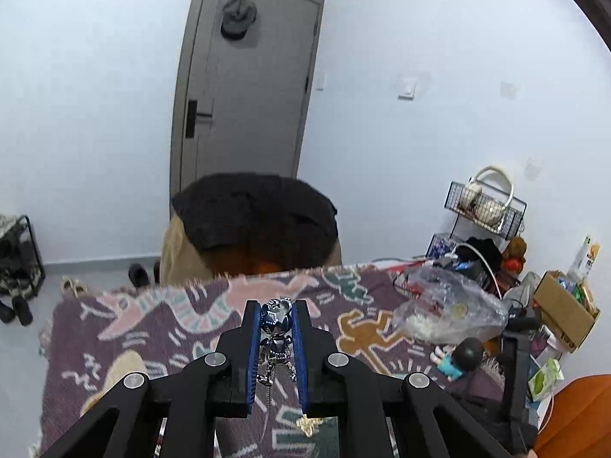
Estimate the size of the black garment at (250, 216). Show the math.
True size ≈ 48.7 cm
Endpoints: (171, 201), (337, 233)
Size in pixels = √((337 − 171)² + (233 − 201)²) = 169 px
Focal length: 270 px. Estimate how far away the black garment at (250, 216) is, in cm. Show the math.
Distance = focal length × true size / size in pixels = 270 × 48.7 / 169 = 77.8 cm
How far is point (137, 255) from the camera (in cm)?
166.2
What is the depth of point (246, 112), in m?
1.532
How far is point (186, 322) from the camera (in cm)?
44.1
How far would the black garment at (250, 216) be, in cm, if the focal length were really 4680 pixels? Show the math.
Distance = focal length × true size / size in pixels = 4680 × 48.7 / 169 = 1348.6 cm
